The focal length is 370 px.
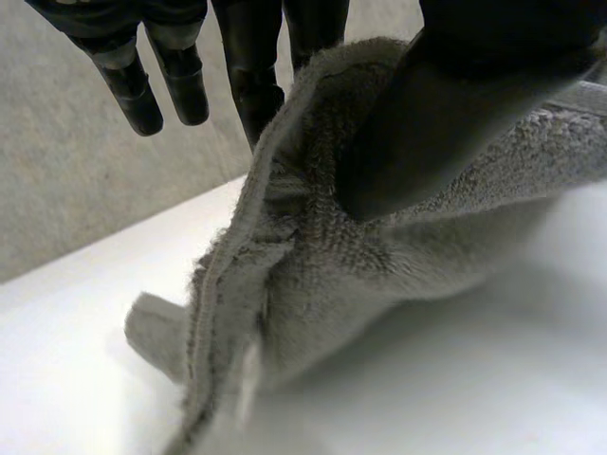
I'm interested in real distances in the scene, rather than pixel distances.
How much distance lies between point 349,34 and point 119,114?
0.531 m

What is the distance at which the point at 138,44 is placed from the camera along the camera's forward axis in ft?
2.038

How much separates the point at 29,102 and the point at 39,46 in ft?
0.275

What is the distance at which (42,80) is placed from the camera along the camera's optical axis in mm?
565

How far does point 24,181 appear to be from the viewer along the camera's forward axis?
58.5 cm

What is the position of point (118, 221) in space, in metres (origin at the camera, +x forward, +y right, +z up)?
(0.675, -0.340, 0.017)

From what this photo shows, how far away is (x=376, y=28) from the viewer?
34.57 inches

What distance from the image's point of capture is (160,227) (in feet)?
2.134

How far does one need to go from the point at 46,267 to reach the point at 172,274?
0.254 m

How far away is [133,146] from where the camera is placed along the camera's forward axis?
658 millimetres

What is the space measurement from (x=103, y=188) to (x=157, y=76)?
0.218m

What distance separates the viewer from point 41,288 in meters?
0.546

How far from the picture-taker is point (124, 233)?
0.662m

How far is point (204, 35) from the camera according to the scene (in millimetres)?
675

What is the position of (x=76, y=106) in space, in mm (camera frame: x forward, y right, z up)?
(597, -369, 201)

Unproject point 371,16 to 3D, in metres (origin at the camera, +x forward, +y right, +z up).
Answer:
(0.861, 0.156, 0.499)

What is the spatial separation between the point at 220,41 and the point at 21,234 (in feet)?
1.580

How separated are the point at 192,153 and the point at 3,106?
0.945 ft
